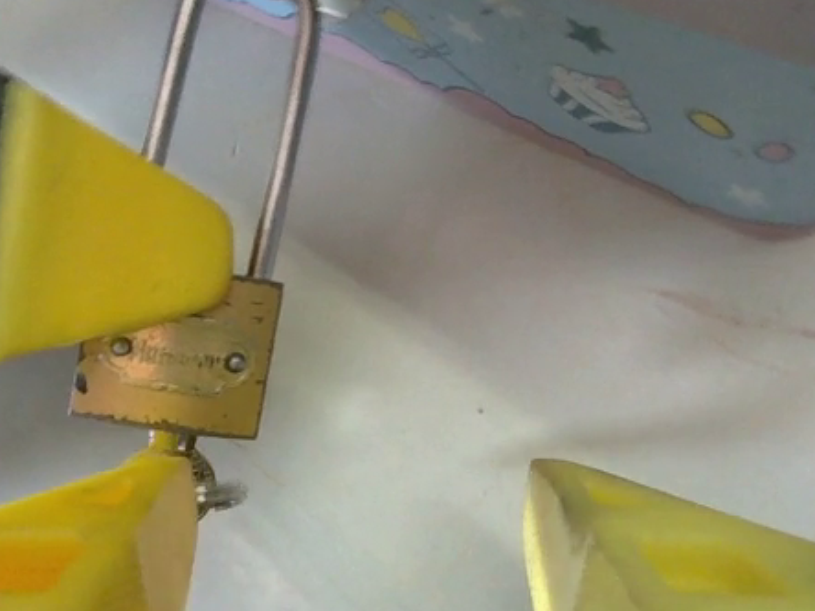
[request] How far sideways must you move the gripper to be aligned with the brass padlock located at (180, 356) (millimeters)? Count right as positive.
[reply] -25
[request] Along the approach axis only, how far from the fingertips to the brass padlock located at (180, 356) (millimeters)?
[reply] 13
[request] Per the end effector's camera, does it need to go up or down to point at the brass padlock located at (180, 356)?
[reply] up
